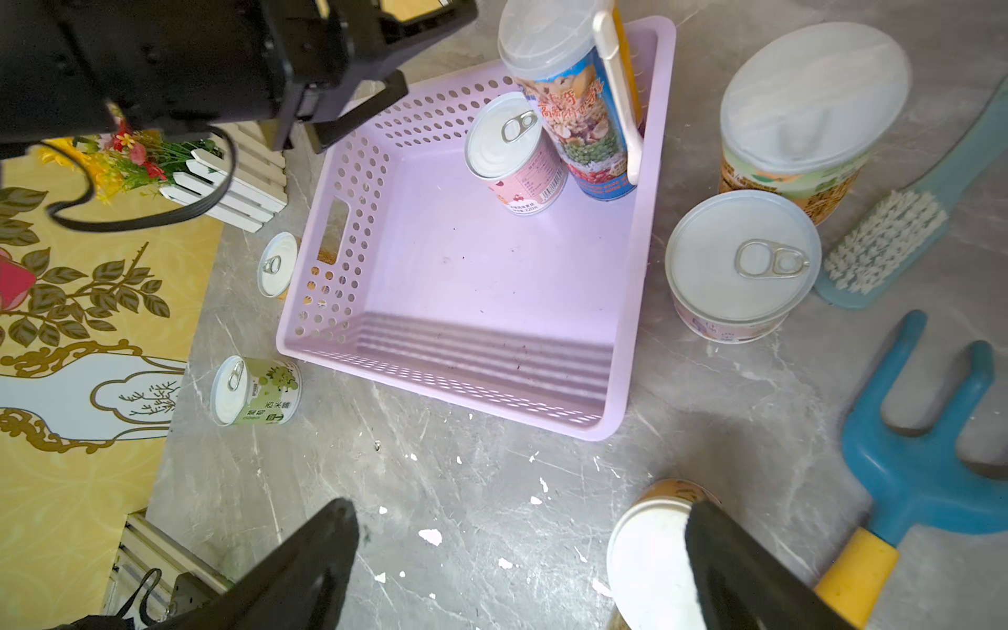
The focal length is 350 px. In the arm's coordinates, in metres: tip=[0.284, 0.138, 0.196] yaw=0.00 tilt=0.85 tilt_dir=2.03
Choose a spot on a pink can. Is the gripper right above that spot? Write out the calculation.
Pink can: pixel (512, 158)
Spot straight below the gripper: (632, 459)
Error right in the image ≈ -0.068 m
Error up in the image ≈ 0.219 m
Image right, in the arm's axes = (cos(yaw), sin(yaw)) = (cos(0.00), sin(0.00)) = (1.000, 0.000)
Image up, in the arm's axes = (-sin(yaw), cos(yaw)) = (0.000, 1.000)
Move = error right · image right + error up · image up = -0.068 · (1.000, 0.000) + 0.219 · (0.000, 1.000) = (-0.068, 0.219) m
Goal = tip + move = (0.284, 0.138) + (-0.068, 0.219) = (0.216, 0.357) m
Distance to move = √((-0.068)² + 0.219²) = 0.229 m
Lined up (within 0.02 m)? 0.229 ≥ 0.02, so no
